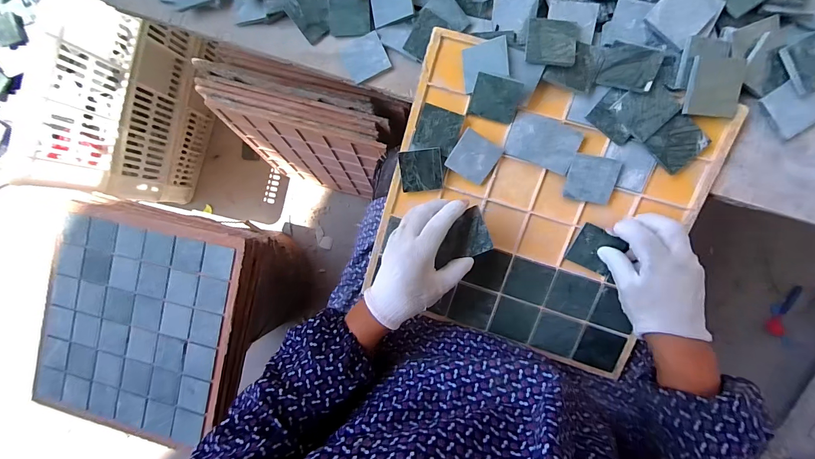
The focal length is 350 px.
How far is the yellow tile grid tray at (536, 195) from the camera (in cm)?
39.6
